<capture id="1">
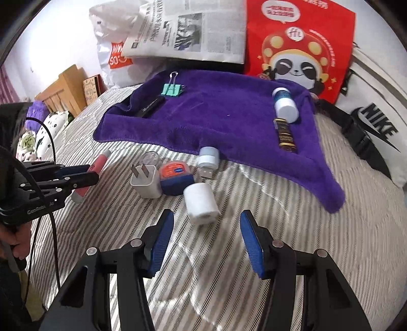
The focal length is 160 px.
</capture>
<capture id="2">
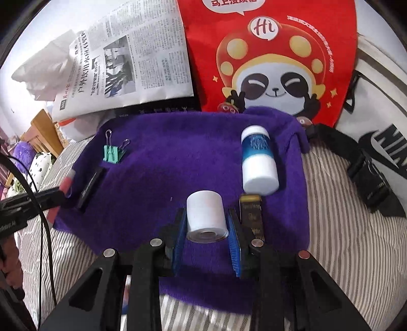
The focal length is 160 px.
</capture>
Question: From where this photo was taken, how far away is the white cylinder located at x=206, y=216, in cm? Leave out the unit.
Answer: 10.1

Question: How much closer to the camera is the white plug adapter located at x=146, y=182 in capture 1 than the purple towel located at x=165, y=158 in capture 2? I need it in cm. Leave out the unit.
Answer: 6.4

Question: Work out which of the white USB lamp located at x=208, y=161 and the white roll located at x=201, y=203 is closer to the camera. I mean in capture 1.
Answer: white roll

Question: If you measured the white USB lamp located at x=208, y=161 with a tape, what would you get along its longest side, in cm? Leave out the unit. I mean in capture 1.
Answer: 3.5

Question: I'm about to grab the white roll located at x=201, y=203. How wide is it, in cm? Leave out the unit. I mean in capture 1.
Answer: 2.7

